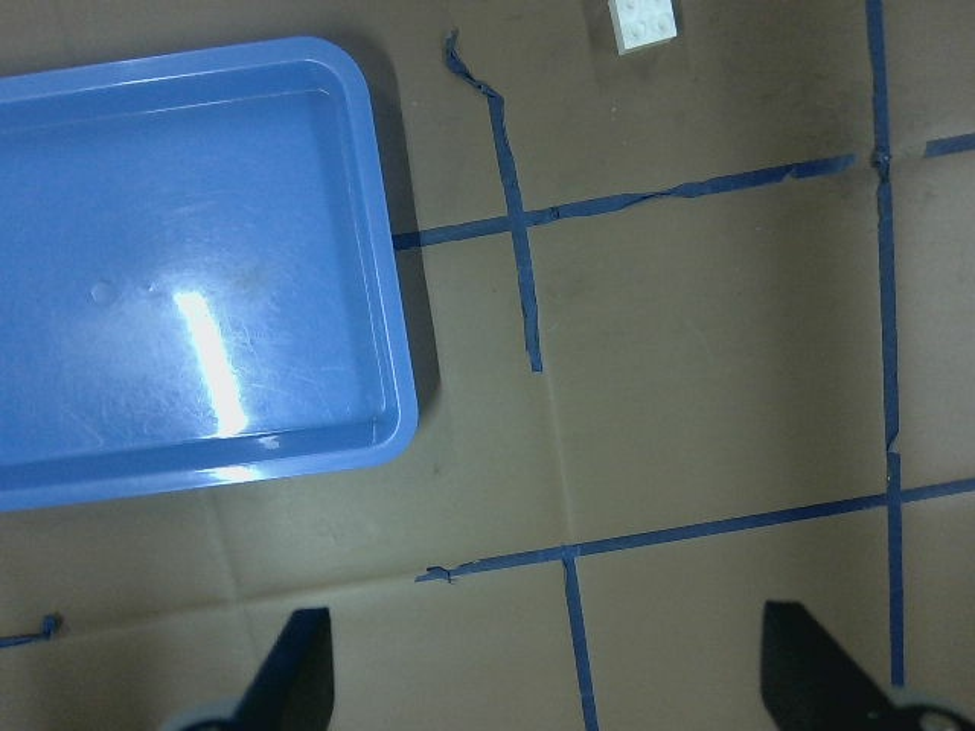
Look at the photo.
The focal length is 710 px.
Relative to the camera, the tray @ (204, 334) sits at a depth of 47.2cm.
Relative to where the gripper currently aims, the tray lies 20.3cm to the left and 4.4cm up.
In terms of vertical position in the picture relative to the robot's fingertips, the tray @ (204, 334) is further up.
